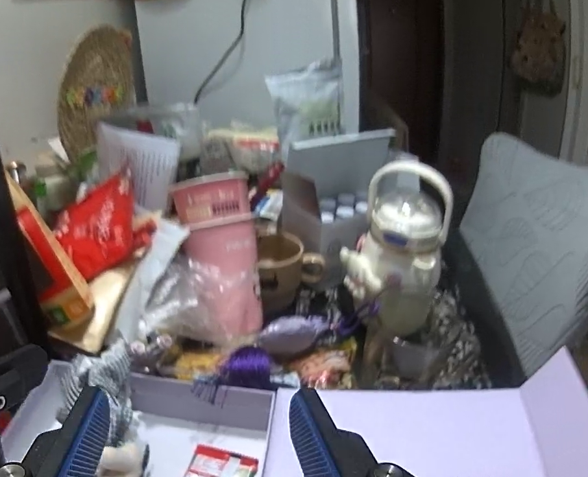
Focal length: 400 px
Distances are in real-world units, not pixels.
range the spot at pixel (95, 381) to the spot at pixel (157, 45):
0.824 meters
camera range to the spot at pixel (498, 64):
2.546 meters
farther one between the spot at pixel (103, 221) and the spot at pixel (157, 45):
the spot at pixel (157, 45)
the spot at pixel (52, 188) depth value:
0.549 meters
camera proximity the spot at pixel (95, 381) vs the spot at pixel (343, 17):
the spot at pixel (95, 381)
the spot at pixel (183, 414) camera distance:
0.335 meters
